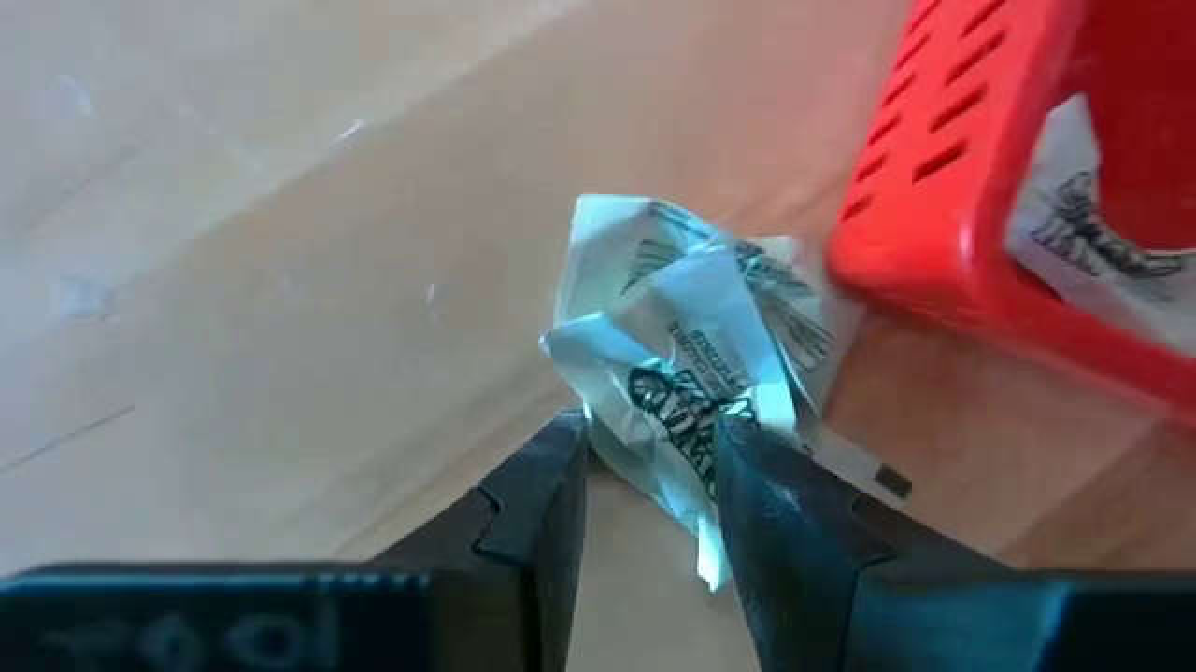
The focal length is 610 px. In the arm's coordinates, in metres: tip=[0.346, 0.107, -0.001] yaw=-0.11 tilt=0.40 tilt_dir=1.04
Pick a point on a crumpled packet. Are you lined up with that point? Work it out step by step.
Crumpled packet: pixel (683, 346)
Spot straight below the gripper: (657, 447)
Error right in the picture ≈ 0.001 m
Error up in the picture ≈ 0.018 m
Picture right, in the arm's axes = (cos(yaw), sin(yaw)) = (cos(-0.11), sin(-0.11)) = (0.994, -0.110)
Picture up, in the arm's axes = (-sin(yaw), cos(yaw)) = (0.110, 0.994)
Move = error right · picture right + error up · picture up = 0.001 · (0.994, -0.110) + 0.018 · (0.110, 0.994) = (0.003, 0.018) m
Target = tip + move = (0.346, 0.107) + (0.003, 0.018) = (0.349, 0.125) m
Distance to move = √(0.003² + 0.018²) = 0.018 m
Lined up (within 0.02 m)? 0.018 < 0.02, so yes
